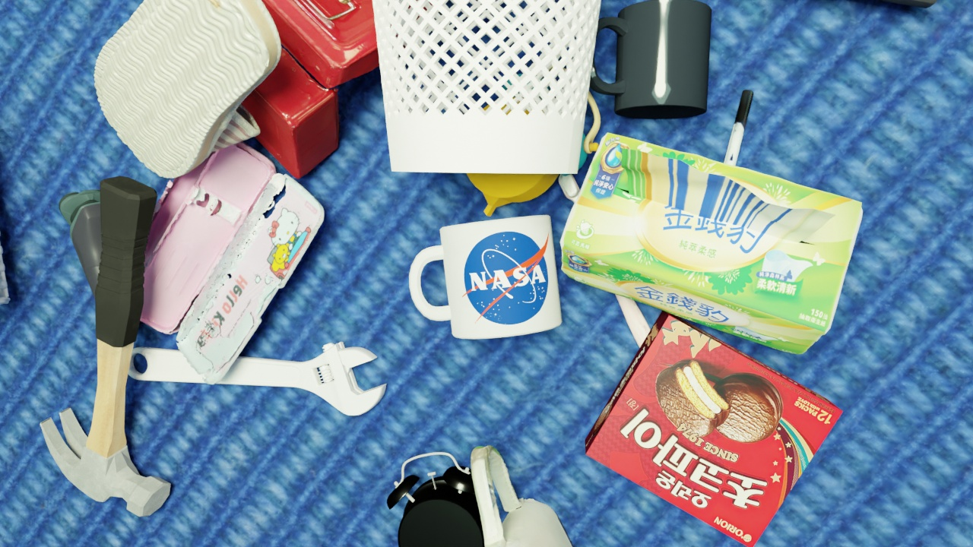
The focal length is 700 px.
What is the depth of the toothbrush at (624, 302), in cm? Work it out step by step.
Opposite edges: (564, 174), (645, 339)
Real size parallel to the image plane: about 15.7 cm
Apparent size = sqrt((645 - 564)^2 + (339 - 174)^2) = 184 px
Depth = focal length * real size / apparent size = 700 * 15.7 / 184 = 59.7 cm
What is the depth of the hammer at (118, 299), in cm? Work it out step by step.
Opposite edges: (116, 177), (133, 514)
Real size parallel to the image plane: about 30.8 cm
Apparent size = sqrt((133 - 116)^2 + (514 - 177)^2) = 337 px
Depth = focal length * real size / apparent size = 700 * 30.8 / 337 = 64.0 cm
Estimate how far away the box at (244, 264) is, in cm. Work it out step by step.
Opposite edges: (267, 158), (156, 330)
Real size parallel to the image plane: about 19.0 cm
Apparent size = sqrt((267 - 156)^2 + (330 - 158)^2) = 205 px
Depth = focal length * real size / apparent size = 700 * 19.0 / 205 = 64.9 cm
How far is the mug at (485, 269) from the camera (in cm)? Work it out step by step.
Opposite edges: (408, 276), (557, 276)
Real size parallel to the image plane: about 12.3 cm
Apparent size = 557 - 408 = 149 px
Depth = focal length * real size / apparent size = 700 * 12.3 / 149 = 57.8 cm
